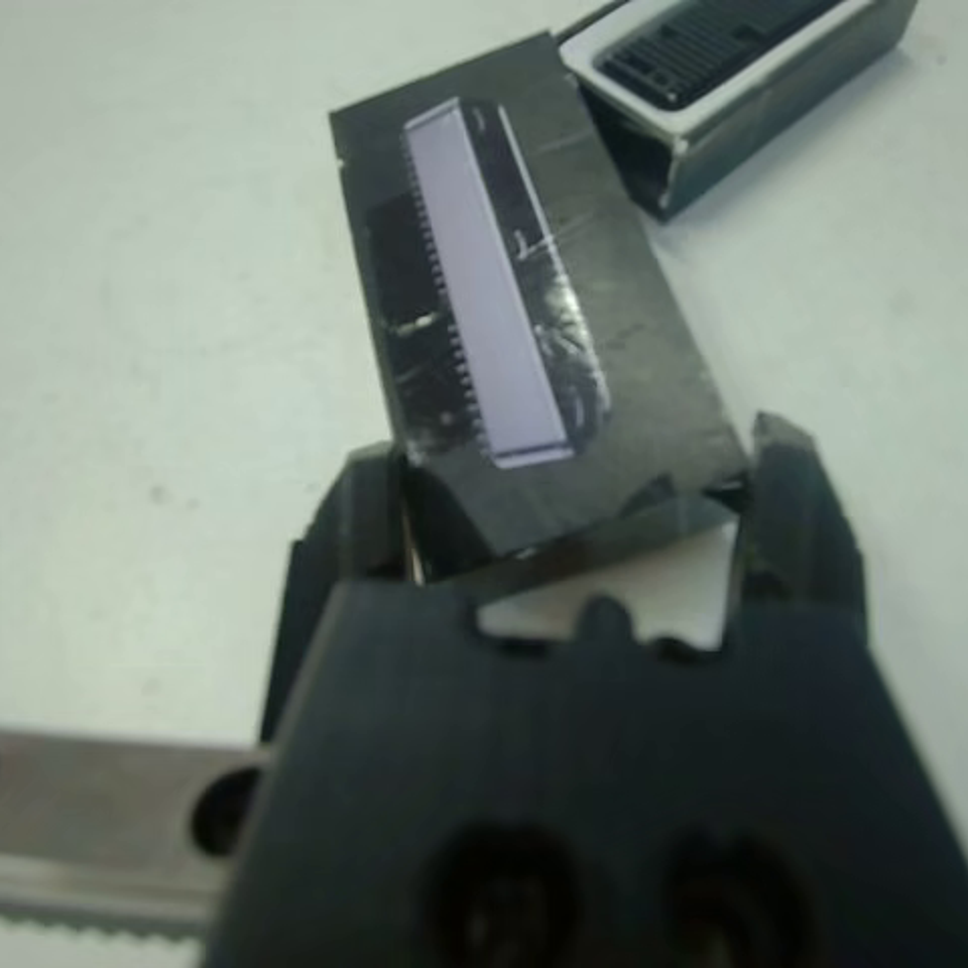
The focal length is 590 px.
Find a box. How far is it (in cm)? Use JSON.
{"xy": [563, 432], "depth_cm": 9.8}
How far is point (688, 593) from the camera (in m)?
0.109
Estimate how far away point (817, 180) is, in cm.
15.2
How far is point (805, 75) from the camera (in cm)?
14.7
